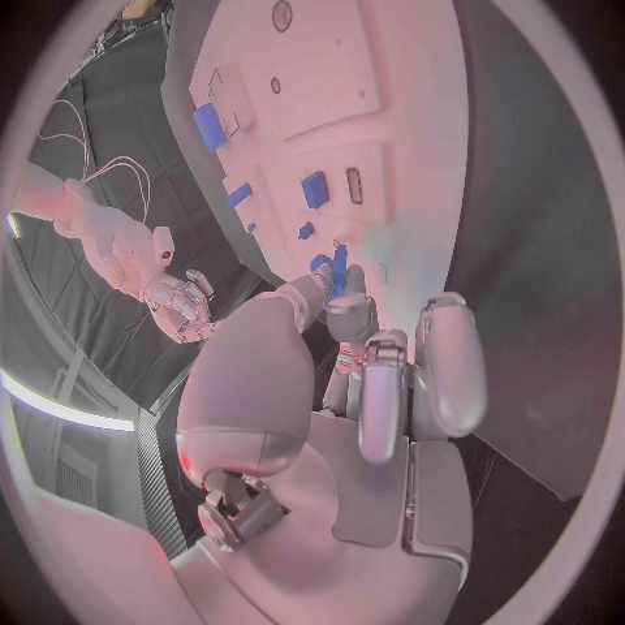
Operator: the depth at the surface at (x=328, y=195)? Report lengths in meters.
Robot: 0.144 m.
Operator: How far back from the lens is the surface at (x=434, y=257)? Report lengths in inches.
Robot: 4.4 in.
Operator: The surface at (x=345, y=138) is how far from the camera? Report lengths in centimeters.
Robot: 10.3 cm.
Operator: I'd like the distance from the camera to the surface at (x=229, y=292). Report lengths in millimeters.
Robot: 1326 mm.
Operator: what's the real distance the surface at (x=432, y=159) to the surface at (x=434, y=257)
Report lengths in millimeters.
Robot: 59 mm.
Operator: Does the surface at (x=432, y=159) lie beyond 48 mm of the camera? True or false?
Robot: True.
